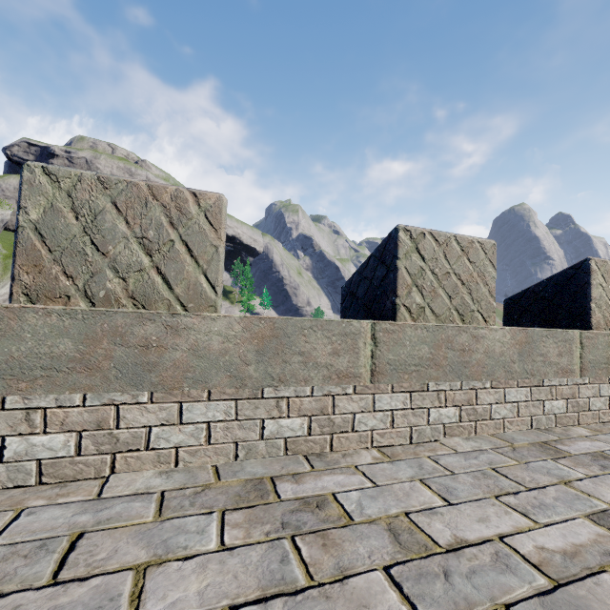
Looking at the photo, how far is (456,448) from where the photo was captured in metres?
2.61

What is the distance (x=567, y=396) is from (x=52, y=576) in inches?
175

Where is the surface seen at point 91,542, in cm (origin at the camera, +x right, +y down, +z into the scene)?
(-95, 106, 136)

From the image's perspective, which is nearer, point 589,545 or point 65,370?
point 589,545

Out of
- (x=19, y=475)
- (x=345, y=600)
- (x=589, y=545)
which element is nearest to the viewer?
(x=345, y=600)

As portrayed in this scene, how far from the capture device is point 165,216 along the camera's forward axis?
2328 mm

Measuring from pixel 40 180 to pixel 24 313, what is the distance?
0.95m

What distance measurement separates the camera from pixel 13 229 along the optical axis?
189 ft

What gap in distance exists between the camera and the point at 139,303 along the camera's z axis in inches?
88.6

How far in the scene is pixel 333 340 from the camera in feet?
8.03

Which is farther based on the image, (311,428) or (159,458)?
(311,428)

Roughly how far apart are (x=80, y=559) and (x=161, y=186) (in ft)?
7.35

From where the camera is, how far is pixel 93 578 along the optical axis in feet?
3.88

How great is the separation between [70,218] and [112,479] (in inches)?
69.0

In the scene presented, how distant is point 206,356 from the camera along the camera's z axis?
6.98 feet

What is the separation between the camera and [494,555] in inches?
54.9

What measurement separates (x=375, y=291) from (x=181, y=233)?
6.61ft

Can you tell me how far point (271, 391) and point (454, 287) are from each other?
2225 mm

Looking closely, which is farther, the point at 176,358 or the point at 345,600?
the point at 176,358

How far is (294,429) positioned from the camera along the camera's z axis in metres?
2.32

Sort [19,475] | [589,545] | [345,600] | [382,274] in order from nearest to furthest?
[345,600]
[589,545]
[19,475]
[382,274]

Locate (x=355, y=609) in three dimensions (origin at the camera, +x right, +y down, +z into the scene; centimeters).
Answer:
(18, 110, 110)

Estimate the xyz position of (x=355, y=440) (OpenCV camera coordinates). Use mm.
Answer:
(417, 1110, 2492)
